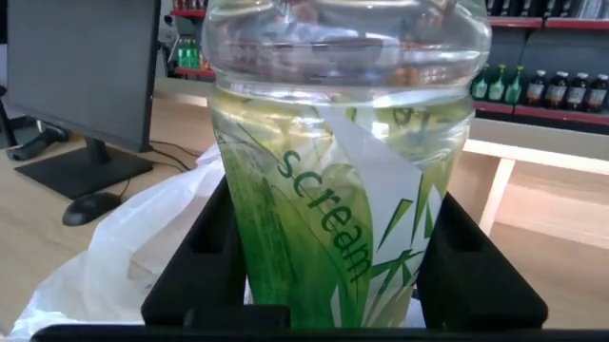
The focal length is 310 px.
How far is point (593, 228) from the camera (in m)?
0.468
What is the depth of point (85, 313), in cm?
30.9
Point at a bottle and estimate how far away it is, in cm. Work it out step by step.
Position in the image: (538, 82)
Opposite edges: (532, 105), (540, 69)
Size in the image = √((540 − 532)² + (105 − 69)²) = 37 px
Real size ≈ 19.0 cm
Distance = focal length × real size ÷ size in the image = 310 × 19.0 ÷ 37 = 159.2 cm
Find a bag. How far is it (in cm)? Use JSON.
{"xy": [93, 293], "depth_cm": 33.4}
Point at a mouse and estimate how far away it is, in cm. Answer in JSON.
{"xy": [93, 204], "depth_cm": 50.5}
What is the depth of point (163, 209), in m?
0.438
